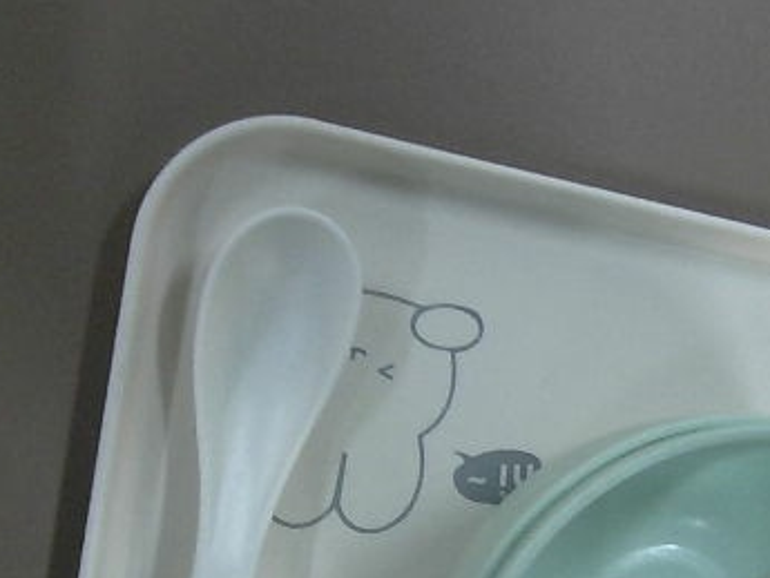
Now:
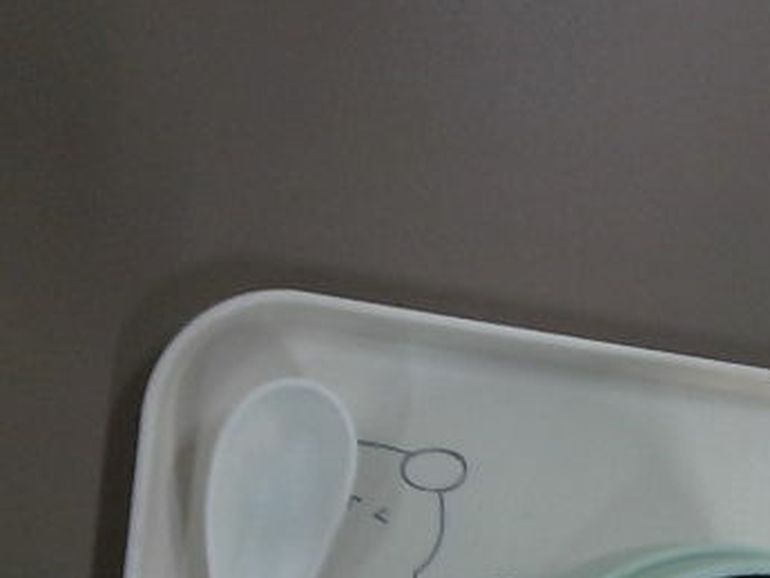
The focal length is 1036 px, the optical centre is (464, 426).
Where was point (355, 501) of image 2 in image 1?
[359, 352]
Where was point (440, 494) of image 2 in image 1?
[453, 353]
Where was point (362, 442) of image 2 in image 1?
[370, 290]
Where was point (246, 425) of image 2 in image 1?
[241, 255]
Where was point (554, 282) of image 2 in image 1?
[591, 128]
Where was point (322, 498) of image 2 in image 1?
[321, 343]
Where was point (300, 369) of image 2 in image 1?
[305, 202]
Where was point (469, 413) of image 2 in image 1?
[488, 267]
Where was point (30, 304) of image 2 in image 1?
[12, 107]
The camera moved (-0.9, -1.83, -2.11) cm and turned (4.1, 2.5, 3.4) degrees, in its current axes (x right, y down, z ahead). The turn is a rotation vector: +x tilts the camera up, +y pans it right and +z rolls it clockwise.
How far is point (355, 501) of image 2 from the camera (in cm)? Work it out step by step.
In image 1: (359, 352)
Lens distortion: small
Corrected for the turn = (359, 352) rotated by (-4.1, -2.5, -3.4) degrees = (311, 434)
Shift in y = 434 - 501 = -67 px
Pixels from centre = 434 - 426 = 8 px
Depth = (focal length * move down - pixels from centre * move ahead) / shift = (1036 * (-1.83) - 8 * (-2.11)) / (-67) = (-1895.88 - (-16.88)) / (-67) = -1879 / (-67) = 28.0 cm
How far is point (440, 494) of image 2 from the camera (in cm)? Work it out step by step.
In image 1: (453, 353)
Lens distortion: small
Corrected for the turn = (453, 353) rotated by (-4.1, -2.5, -3.4) degrees = (406, 429)
Shift in y = 429 - 494 = -65 px
Pixels from centre = 429 - 426 = 3 px
Depth = (focal length * move down - pixels from centre * move ahead) / shift = (1036 * (-1.83) - 3 * (-2.11)) / (-65) = (-1895.88 - (-6.33)) / (-65) = -1889.55 / (-65) = 29.1 cm
